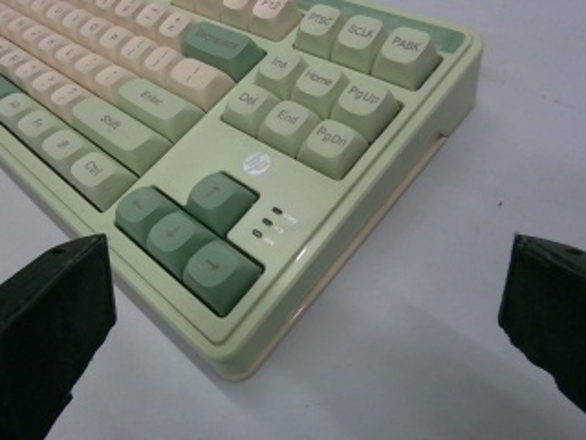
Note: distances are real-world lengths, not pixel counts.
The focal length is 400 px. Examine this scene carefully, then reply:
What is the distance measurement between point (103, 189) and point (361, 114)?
9.5 centimetres

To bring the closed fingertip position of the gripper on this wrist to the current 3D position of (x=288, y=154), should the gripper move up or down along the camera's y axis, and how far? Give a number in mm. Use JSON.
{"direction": "up", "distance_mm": 29}

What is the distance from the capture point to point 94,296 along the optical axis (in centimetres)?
8.0

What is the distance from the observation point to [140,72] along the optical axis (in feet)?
0.58

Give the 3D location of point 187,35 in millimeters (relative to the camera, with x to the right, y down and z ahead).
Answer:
(-47, -83, 175)

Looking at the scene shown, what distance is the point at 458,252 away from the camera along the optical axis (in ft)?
0.46

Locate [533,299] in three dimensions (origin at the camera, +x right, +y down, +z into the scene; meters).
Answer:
(0.047, 0.016, 0.080)

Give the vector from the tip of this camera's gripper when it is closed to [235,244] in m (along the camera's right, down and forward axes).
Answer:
(-0.020, 0.001, 0.012)

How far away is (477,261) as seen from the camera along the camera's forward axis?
0.14 meters

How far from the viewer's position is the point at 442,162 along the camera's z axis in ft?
0.53

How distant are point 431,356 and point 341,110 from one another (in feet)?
0.28

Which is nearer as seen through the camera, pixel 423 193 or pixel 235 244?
pixel 235 244

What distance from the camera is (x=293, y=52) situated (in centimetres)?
16.8

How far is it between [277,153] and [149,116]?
0.06 m

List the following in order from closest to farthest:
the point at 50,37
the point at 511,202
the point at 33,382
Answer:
1. the point at 33,382
2. the point at 511,202
3. the point at 50,37

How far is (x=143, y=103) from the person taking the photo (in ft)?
0.52

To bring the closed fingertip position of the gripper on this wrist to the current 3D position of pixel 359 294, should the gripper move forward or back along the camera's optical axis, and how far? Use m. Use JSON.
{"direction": "forward", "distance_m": 0.023}

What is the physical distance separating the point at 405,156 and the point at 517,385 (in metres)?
0.08

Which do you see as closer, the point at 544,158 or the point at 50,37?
the point at 544,158

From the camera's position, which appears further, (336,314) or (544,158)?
(544,158)

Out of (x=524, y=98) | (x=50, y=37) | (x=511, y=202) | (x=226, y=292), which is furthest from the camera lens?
(x=50, y=37)

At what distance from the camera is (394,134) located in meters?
0.14

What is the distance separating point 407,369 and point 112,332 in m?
0.10

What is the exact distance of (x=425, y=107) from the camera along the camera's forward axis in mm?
142

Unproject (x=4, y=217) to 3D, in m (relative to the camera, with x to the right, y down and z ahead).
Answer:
(-0.133, -0.001, 0.175)

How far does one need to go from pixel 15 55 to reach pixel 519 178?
0.799 ft

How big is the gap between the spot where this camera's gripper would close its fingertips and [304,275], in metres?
0.01
